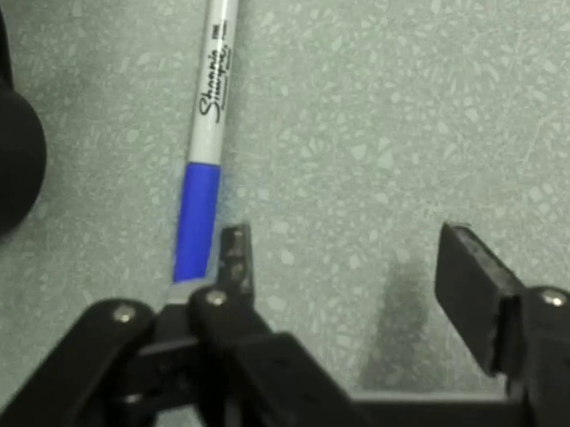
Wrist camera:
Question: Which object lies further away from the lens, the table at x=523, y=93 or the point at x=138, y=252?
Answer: point at x=138, y=252

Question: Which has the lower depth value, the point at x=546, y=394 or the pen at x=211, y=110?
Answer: point at x=546, y=394

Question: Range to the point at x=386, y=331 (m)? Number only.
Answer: 0.199

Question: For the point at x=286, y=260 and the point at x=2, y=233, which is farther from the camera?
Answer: point at x=2, y=233

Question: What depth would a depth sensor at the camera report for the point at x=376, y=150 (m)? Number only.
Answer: 0.203

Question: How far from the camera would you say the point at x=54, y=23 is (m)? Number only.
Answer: 0.252

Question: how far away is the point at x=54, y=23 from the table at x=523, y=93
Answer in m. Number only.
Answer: 0.191

